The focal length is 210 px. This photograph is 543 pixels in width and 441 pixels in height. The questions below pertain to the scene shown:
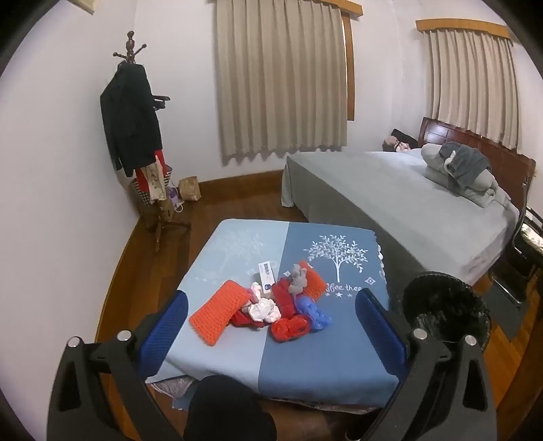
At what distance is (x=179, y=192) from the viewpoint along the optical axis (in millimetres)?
2237

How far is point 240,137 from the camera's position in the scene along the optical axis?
82.26 inches

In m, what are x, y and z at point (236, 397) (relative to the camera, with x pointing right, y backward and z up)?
(-0.068, -0.305, -0.322)

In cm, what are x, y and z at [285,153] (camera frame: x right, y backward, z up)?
(17.2, -240.5, 94.9)

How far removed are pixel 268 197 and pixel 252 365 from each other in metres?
2.004

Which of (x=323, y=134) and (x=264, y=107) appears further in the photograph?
(x=323, y=134)

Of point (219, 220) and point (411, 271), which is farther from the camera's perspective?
point (219, 220)

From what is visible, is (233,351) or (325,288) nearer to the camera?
(233,351)

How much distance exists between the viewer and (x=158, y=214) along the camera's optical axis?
1.599m

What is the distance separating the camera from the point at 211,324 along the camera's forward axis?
15.96 inches

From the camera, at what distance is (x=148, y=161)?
3.684ft

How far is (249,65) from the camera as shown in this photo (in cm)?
164.9

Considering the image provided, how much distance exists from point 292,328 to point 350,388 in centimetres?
18.9

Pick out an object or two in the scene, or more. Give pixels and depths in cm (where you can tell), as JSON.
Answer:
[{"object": "grey wad", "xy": [298, 279], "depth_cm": 50.0}, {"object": "coat rack", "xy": [130, 50]}, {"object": "blue cloth", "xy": [333, 353], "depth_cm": 37.5}, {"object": "white box", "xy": [265, 276], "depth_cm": 50.4}, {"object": "dark knee", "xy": [227, 407], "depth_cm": 27.3}]

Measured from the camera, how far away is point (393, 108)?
2393mm

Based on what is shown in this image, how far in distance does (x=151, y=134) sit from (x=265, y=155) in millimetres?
1530

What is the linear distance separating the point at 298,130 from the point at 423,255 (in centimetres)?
199.9

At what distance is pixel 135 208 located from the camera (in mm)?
1598
